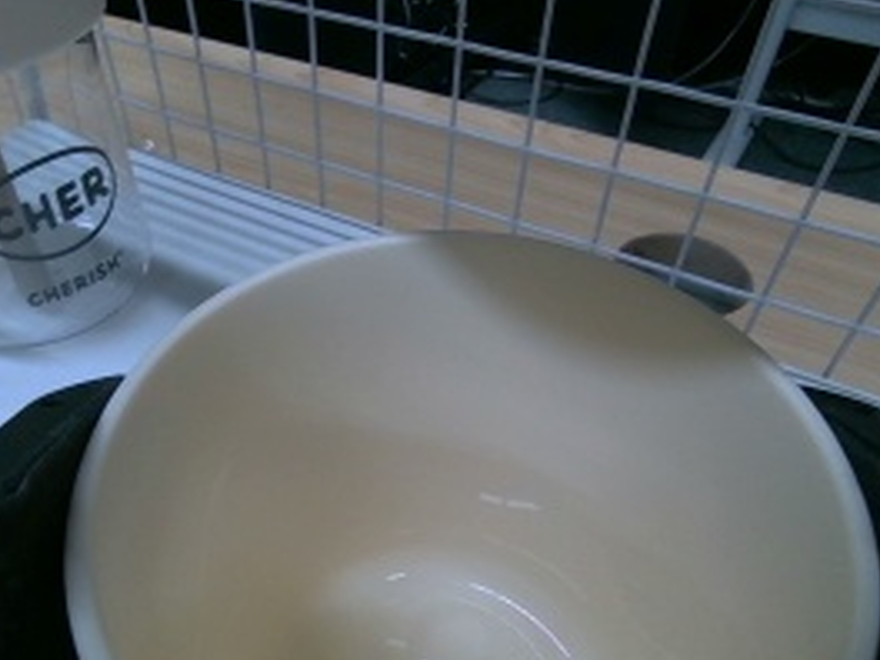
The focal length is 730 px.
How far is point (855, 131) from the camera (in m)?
0.171
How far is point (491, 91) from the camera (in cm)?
172.2
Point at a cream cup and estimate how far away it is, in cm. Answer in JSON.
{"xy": [465, 528], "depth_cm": 12.0}
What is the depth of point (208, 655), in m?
0.092
